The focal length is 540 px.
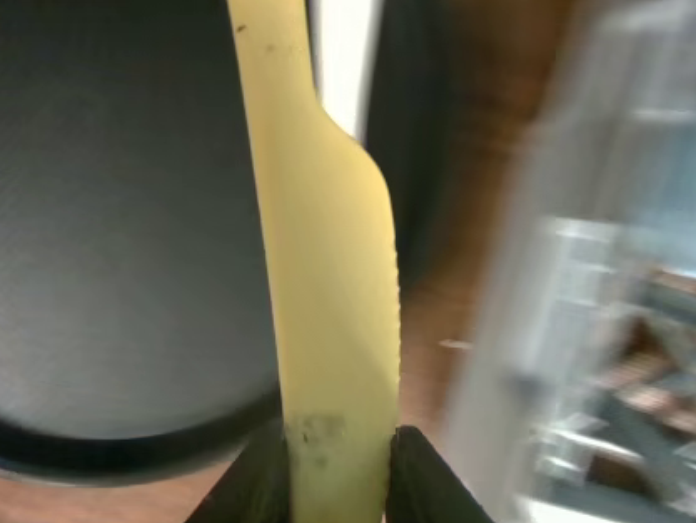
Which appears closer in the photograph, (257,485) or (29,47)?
(257,485)

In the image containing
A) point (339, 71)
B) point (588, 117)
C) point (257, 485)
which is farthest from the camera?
point (339, 71)

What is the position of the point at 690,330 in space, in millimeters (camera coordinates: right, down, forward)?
(148, 30, 236)

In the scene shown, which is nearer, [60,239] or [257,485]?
[257,485]

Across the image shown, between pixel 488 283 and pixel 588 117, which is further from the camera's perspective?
pixel 488 283

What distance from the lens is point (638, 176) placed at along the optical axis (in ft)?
0.515

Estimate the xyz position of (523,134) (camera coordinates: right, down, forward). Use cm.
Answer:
(7.8, -5.7, 24.2)

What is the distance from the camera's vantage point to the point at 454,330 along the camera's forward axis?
25.7 centimetres

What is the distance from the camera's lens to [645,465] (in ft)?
0.803

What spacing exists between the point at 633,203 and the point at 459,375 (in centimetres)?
12.7

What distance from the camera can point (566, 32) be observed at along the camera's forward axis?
0.777 feet

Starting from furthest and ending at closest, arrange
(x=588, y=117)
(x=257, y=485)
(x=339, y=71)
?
(x=339, y=71)
(x=588, y=117)
(x=257, y=485)

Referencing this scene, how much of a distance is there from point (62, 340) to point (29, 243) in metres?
0.051

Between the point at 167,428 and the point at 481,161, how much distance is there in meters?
0.201

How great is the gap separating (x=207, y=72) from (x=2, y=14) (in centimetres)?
10.5

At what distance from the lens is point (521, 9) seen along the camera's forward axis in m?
0.237

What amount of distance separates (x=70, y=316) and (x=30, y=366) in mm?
35

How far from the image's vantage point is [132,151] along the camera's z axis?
0.834 feet

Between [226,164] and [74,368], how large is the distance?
13.0 centimetres

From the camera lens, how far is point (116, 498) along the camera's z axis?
11.13 inches

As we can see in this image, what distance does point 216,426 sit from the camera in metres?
0.269

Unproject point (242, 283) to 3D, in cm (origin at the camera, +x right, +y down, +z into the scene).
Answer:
(-5.0, 1.0, 26.0)

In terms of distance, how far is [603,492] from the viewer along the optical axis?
247 mm
